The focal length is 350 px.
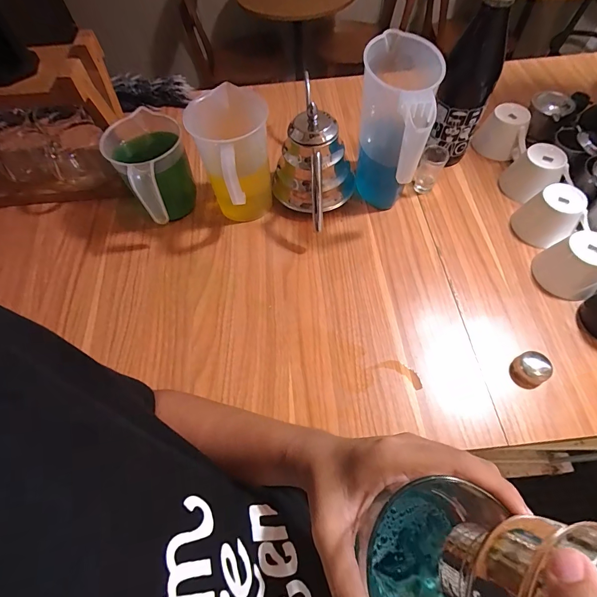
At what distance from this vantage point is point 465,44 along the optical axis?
1.651ft

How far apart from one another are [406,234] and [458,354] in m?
0.209

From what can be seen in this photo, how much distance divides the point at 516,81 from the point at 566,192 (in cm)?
45.7

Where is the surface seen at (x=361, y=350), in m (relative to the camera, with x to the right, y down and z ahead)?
(0.087, 0.071, 0.484)

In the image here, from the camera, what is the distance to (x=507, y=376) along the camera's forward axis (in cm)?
46.2

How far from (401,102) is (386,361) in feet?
1.083

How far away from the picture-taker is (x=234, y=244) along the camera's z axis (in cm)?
59.1

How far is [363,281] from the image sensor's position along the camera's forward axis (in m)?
0.537

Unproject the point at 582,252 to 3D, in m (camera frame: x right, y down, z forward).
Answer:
(0.393, -0.064, 0.486)

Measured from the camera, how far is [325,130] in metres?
0.504

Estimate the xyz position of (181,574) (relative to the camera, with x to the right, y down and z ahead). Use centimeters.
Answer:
(-6.1, 14.3, 18.2)

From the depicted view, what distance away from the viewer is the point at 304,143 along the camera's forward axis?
0.516 metres

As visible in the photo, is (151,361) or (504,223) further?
(504,223)

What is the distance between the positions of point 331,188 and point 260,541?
472 mm

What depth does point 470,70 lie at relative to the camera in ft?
1.732

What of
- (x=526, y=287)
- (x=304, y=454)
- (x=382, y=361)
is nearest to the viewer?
(x=304, y=454)

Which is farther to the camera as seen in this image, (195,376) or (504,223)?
(504,223)

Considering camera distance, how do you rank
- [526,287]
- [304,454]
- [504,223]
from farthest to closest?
[504,223] → [526,287] → [304,454]

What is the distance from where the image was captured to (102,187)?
64.2 centimetres

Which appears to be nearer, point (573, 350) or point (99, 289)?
point (573, 350)

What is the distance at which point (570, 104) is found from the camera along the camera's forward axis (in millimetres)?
633

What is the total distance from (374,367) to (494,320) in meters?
0.190

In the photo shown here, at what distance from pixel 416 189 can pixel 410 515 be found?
21.13 inches
